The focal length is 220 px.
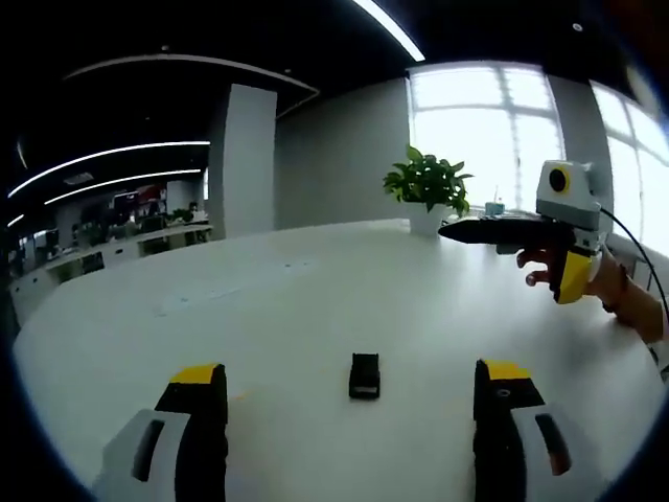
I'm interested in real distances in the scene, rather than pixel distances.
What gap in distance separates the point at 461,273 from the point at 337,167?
257.1 centimetres

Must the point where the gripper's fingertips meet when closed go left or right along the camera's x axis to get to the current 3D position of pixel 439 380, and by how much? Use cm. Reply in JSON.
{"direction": "right", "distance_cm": 6.6}

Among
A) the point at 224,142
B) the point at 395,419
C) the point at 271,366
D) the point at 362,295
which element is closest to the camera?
the point at 395,419

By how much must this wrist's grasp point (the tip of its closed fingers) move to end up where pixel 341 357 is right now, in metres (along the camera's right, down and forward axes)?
(0.000, 0.020, 0.029)

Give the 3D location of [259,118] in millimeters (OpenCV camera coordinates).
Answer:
(-996, -1688, 2064)

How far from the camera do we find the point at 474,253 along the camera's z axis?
1.599 ft

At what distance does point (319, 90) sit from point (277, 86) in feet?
1.93

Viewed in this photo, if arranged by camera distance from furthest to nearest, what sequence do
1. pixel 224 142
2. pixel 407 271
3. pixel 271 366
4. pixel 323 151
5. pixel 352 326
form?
pixel 323 151
pixel 224 142
pixel 407 271
pixel 352 326
pixel 271 366

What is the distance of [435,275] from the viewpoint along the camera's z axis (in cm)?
32.8

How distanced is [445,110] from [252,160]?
7.015 feet

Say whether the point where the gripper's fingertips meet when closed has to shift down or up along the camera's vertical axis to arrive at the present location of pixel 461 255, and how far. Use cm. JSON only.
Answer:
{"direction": "up", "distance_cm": 6.6}

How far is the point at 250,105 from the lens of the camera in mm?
1937

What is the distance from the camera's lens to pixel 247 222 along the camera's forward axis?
7.052 ft

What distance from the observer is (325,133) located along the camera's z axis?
259.1cm

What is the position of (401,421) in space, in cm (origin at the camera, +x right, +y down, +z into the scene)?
(3.1, 8.6, 9.4)

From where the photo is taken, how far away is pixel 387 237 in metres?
0.68

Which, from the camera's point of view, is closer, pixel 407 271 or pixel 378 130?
pixel 407 271

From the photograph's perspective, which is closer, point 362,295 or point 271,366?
point 271,366

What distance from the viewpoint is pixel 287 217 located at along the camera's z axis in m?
3.34

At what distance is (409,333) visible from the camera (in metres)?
0.18

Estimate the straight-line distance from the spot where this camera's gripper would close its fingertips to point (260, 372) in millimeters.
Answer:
61

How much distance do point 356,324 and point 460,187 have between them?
30.43 inches

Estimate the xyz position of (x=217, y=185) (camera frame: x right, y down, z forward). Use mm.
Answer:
(-1339, -811, 1967)

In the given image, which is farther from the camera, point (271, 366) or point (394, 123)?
point (394, 123)

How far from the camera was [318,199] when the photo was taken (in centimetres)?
287.4

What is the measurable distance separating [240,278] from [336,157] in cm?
262.3

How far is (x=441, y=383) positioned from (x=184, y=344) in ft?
0.68
